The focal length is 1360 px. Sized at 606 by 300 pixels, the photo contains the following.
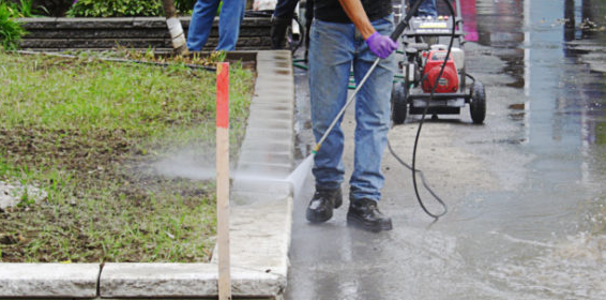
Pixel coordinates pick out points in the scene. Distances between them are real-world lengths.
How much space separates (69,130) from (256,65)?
3243 mm

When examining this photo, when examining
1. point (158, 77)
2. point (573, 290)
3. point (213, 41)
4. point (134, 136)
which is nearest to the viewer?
point (573, 290)

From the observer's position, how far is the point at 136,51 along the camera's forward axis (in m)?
12.3

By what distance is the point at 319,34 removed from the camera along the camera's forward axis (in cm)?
695

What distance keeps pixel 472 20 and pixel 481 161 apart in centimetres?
813

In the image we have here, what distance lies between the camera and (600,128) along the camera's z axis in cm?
937

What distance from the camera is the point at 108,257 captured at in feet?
18.1

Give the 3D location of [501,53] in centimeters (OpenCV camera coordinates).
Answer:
(196, -96, 1330)

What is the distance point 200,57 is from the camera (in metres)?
12.2

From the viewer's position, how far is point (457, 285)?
5747 millimetres

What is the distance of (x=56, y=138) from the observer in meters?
8.23

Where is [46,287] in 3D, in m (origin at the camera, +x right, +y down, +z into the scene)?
(-0.93, 0.50, 5.05)

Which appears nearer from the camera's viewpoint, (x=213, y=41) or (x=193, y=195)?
(x=193, y=195)

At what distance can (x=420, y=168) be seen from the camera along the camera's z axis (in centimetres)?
814

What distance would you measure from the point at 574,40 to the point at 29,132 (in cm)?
749

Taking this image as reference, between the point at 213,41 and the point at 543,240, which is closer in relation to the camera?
the point at 543,240

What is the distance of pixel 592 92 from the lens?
35.8 feet

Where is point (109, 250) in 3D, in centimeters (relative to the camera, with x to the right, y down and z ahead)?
(-79, 41, 565)

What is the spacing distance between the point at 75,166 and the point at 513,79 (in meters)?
5.17

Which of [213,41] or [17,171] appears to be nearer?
[17,171]

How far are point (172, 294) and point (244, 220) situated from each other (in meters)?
1.09

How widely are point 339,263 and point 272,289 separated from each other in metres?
1.13

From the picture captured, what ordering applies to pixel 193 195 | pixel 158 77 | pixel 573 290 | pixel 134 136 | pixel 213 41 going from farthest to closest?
pixel 213 41 → pixel 158 77 → pixel 134 136 → pixel 193 195 → pixel 573 290
